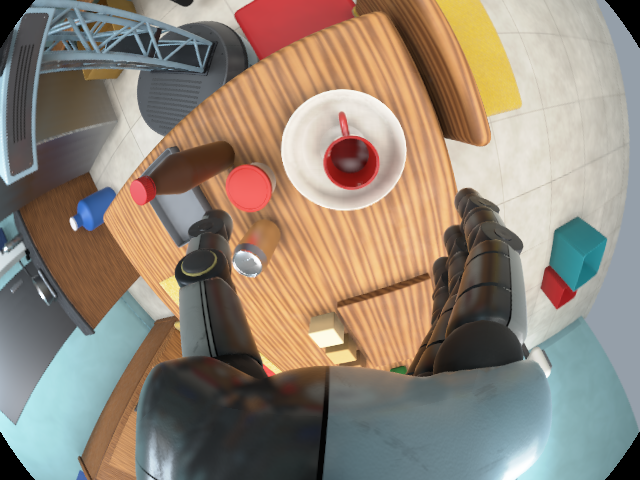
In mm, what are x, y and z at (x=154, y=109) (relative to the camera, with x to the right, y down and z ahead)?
(-755, -595, 705)

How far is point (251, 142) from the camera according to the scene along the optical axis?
369 millimetres

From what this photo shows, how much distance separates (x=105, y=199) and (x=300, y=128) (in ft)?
6.04

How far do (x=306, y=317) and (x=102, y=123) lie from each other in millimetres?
1740

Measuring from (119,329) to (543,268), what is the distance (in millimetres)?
4231

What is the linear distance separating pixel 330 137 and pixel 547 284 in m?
2.24

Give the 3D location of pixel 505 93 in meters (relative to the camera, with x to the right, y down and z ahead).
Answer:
(0.588, -0.465, 0.428)

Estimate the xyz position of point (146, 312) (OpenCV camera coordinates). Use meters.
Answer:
(-2.079, 0.869, 2.033)

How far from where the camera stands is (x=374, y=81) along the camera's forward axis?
0.30 meters

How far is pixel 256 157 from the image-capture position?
0.38 metres

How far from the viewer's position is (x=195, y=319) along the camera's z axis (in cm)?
7.2

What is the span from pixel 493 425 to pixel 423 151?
16.07 inches

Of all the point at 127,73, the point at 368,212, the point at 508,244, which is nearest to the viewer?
the point at 508,244

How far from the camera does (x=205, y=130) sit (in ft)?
1.18

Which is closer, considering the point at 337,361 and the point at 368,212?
the point at 368,212

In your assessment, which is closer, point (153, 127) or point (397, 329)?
point (397, 329)

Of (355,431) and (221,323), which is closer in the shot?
(355,431)

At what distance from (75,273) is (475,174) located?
2.76 meters

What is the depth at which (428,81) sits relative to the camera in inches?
11.93

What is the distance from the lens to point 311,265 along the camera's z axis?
491mm

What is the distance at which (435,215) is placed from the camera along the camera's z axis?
405 mm

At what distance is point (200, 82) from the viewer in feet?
2.15

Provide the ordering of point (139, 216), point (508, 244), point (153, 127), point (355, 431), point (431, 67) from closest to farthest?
point (355, 431)
point (508, 244)
point (431, 67)
point (139, 216)
point (153, 127)
